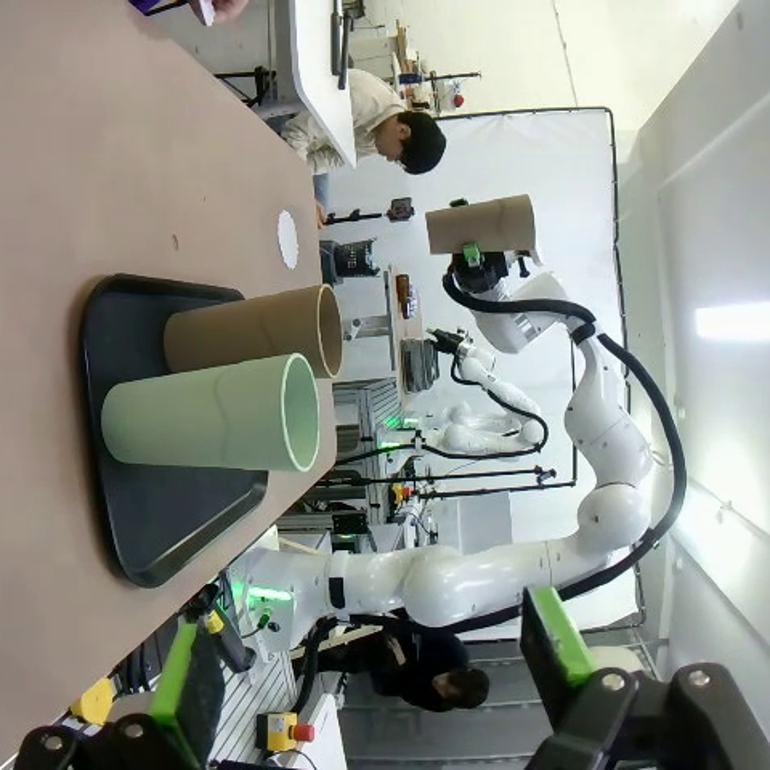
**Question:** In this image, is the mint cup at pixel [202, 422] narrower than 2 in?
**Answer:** no

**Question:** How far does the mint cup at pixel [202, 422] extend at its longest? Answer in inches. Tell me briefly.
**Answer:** Around 7.0 in long.

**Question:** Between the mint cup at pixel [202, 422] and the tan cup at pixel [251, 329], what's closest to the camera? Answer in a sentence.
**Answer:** The mint cup is closer to the camera.

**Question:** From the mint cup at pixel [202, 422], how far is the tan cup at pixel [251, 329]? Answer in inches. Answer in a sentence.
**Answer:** They're about 5.2 in apart.

